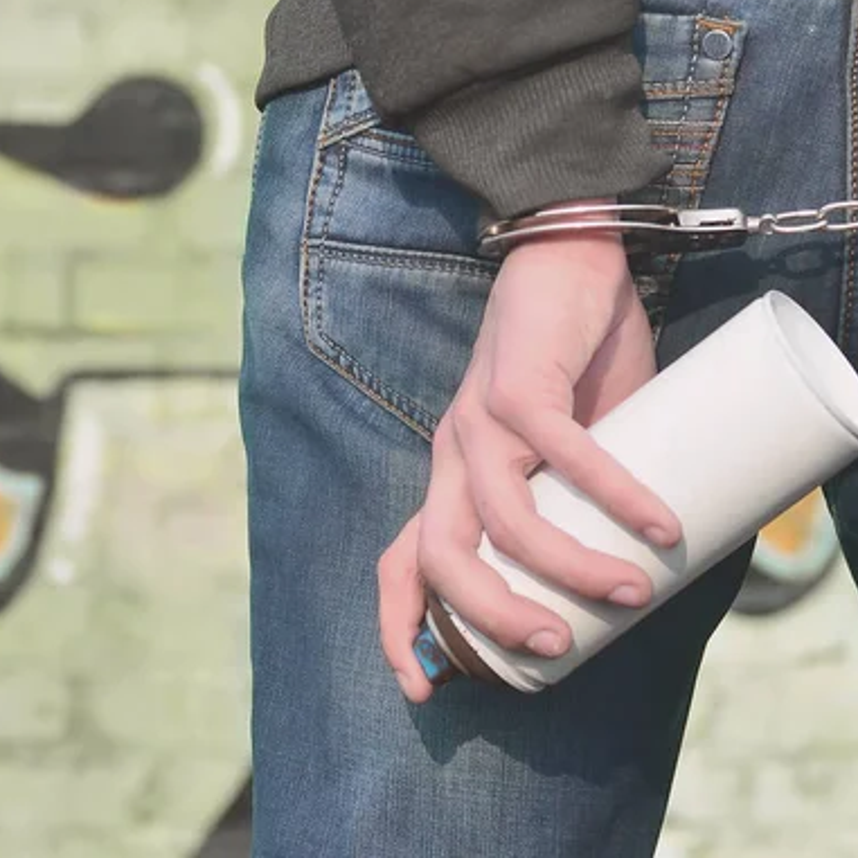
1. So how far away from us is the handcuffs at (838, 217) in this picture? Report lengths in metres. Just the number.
0.784
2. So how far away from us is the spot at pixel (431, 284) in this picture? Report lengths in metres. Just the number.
0.804
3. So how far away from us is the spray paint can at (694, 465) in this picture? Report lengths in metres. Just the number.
0.730
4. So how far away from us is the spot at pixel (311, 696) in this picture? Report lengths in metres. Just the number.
0.821
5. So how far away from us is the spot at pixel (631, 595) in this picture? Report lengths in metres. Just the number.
0.726
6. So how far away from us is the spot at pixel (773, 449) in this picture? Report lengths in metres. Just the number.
0.729
